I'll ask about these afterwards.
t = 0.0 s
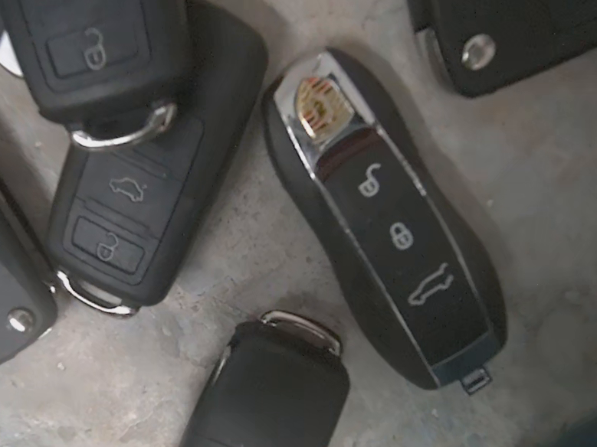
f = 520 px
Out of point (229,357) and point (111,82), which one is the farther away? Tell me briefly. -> The farther one is point (229,357).
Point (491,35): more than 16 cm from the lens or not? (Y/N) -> N
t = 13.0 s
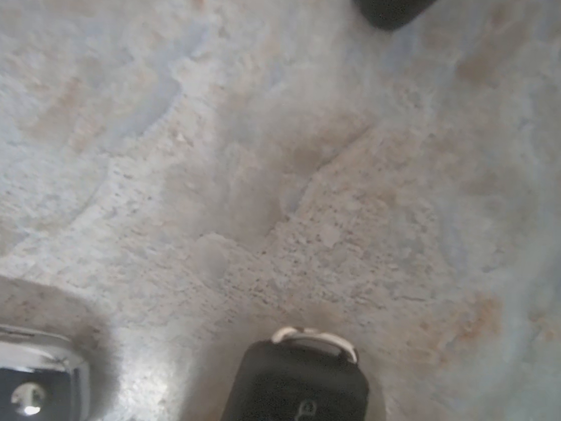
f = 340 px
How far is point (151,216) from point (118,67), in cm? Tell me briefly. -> About 3.3 cm.
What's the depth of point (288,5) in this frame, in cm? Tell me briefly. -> Depth: 8.4 cm.
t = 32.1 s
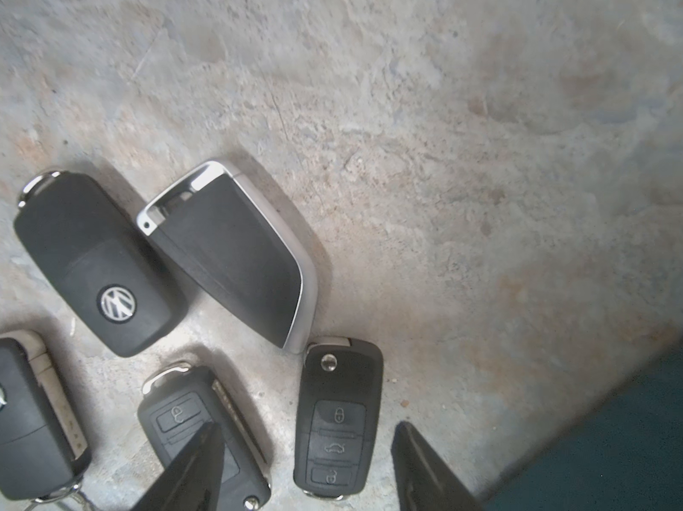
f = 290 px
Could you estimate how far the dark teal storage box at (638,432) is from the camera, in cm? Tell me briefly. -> Depth: 14.5 cm.
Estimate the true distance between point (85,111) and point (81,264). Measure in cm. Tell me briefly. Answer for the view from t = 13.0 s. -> Approximately 3.6 cm.
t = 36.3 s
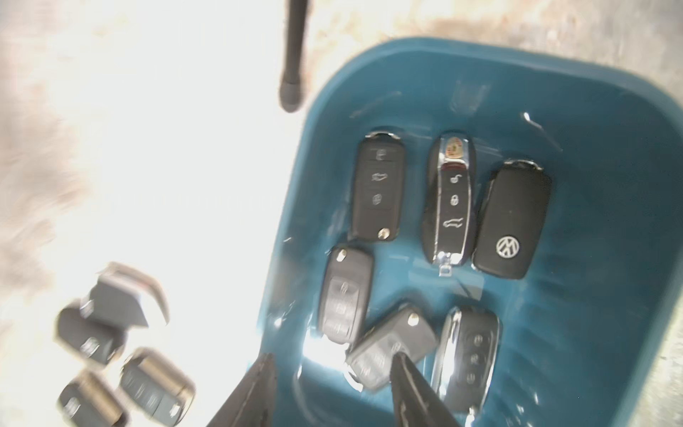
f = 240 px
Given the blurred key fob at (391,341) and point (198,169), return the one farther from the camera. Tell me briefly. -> That would be point (198,169).
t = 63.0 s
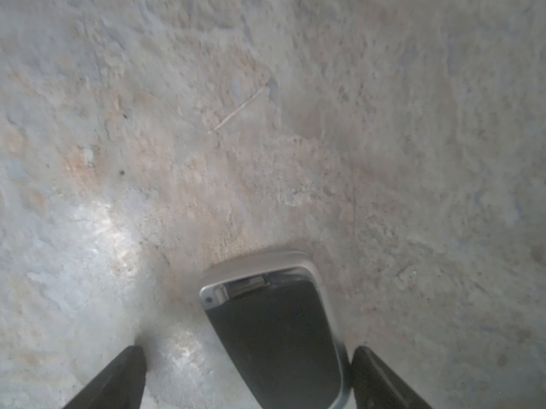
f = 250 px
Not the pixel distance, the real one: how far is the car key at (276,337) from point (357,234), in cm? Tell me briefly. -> Roughly 4.9 cm.
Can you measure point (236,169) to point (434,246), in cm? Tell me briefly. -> Close to 8.8 cm.
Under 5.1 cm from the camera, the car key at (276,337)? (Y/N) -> N
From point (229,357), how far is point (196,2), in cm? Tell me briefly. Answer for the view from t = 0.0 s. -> About 7.8 cm, straight-line.
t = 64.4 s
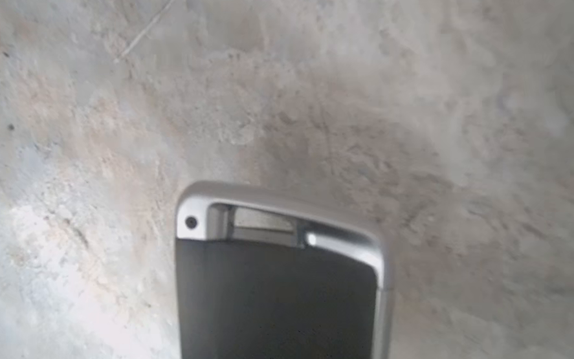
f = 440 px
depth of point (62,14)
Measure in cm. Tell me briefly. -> Somewhere near 11.5 cm.
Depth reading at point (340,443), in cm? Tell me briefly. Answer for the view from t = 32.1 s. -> Around 11.9 cm.
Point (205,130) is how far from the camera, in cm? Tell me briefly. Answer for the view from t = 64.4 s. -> Looks like 12.1 cm.
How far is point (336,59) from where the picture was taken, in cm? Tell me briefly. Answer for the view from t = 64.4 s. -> Around 12.1 cm.
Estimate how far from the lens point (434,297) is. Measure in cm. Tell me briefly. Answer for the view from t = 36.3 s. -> Point (434,297) sits about 17.3 cm away.
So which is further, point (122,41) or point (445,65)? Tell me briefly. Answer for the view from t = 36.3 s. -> Point (122,41) is the farther one.
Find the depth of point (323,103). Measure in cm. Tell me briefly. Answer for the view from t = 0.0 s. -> Depth: 12.1 cm.
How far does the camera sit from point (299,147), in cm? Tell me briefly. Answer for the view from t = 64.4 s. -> Maybe 12.3 cm.
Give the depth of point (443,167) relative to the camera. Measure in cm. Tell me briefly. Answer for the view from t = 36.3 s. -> The depth is 15.1 cm.
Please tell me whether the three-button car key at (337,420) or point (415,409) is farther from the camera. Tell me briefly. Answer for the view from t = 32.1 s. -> Probably point (415,409).
